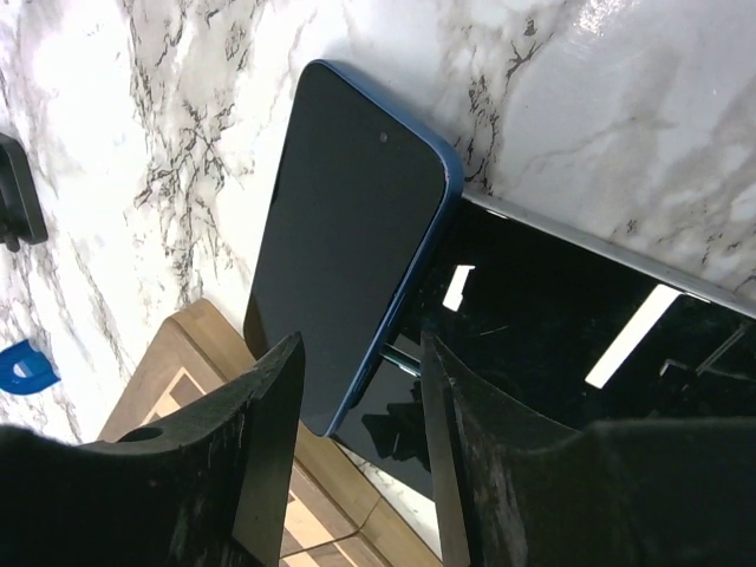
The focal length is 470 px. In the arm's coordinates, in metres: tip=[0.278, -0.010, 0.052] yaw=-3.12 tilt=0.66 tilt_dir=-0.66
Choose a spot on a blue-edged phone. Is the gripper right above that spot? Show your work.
Blue-edged phone: pixel (369, 183)
Spot straight below the gripper: (389, 322)
Error right in the image ≈ -0.008 m
Error up in the image ≈ 0.047 m
Image right, in the arm's axes = (cos(yaw), sin(yaw)) = (cos(-3.12), sin(-3.12)) = (-1.000, -0.022)
Image up, in the arm's axes = (-sin(yaw), cos(yaw)) = (0.022, -1.000)
Move = error right · image right + error up · image up = -0.008 · (-1.000, -0.022) + 0.047 · (0.022, -1.000) = (0.009, -0.047) m
Target = tip + move = (0.278, -0.010) + (0.009, -0.047) = (0.287, -0.057) m
Length of the move = √(0.009² + (-0.047)²) = 0.048 m
Lined up (within 0.02 m)? 0.048 ≥ 0.02, so no
